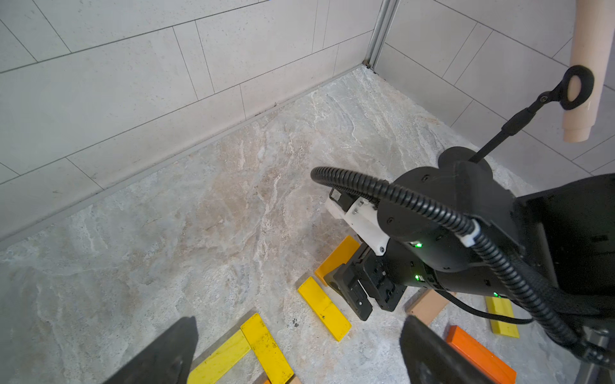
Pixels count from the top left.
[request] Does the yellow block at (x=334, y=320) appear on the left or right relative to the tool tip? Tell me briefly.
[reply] Should be right.
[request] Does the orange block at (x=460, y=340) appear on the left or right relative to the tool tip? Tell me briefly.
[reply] Should be right.
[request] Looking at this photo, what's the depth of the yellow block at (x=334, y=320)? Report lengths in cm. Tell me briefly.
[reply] 31.6 cm.
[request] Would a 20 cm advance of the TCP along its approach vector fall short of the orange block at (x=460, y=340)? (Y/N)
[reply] N
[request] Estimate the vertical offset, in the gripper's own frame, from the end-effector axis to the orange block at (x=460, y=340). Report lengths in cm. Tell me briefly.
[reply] Target offset 23.3 cm down.
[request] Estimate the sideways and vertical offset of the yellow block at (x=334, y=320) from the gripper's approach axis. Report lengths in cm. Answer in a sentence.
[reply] It's 5.3 cm right and 20.2 cm down in the gripper's frame.
